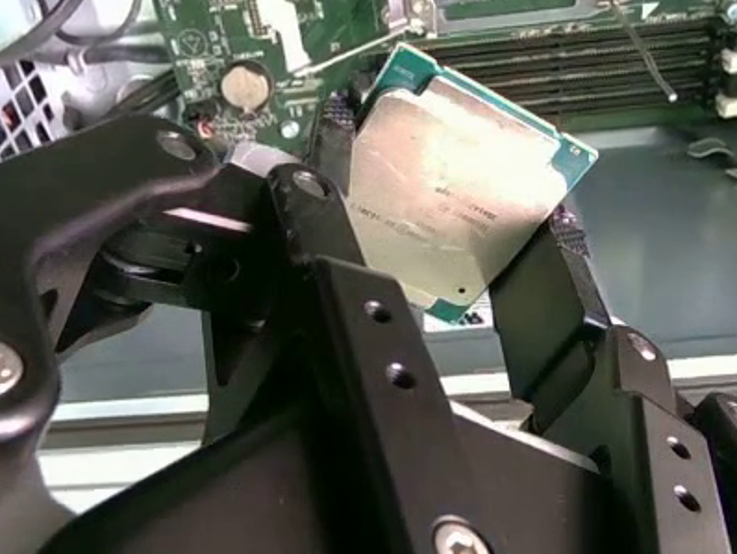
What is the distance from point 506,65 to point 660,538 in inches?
9.94

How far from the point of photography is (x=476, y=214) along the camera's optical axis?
5.85 inches

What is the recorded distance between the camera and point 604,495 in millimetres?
91

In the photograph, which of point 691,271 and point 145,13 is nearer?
point 691,271

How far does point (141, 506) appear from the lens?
2.46 inches

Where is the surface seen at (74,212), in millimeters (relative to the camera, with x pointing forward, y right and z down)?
(85, -34, -8)

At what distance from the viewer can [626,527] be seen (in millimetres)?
83

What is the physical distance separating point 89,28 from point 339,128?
22.8cm

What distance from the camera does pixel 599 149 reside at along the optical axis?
0.319 meters

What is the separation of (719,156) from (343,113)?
219 mm

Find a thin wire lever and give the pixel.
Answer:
(649, 49)

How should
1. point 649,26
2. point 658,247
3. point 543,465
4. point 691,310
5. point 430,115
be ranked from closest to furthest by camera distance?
point 543,465, point 430,115, point 691,310, point 658,247, point 649,26

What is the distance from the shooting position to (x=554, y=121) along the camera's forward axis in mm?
315

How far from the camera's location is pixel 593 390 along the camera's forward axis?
11.4 centimetres

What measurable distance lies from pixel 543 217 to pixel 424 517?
0.096m

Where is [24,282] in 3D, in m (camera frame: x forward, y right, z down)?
(0.073, -0.034, 0.000)

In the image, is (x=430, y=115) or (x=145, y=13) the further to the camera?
(x=145, y=13)

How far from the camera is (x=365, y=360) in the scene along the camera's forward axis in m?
0.079
